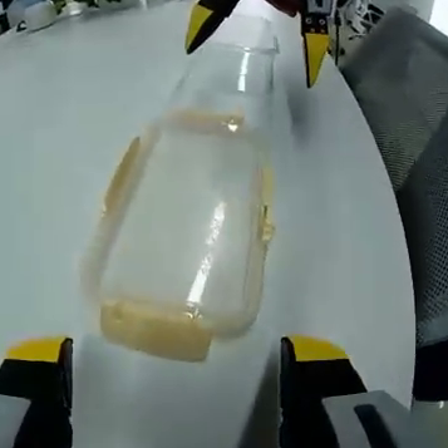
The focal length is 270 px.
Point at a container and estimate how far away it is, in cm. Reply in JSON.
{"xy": [173, 266], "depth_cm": 16.5}
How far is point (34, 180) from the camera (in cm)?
21.3
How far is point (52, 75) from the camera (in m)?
0.343
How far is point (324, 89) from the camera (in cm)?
29.7
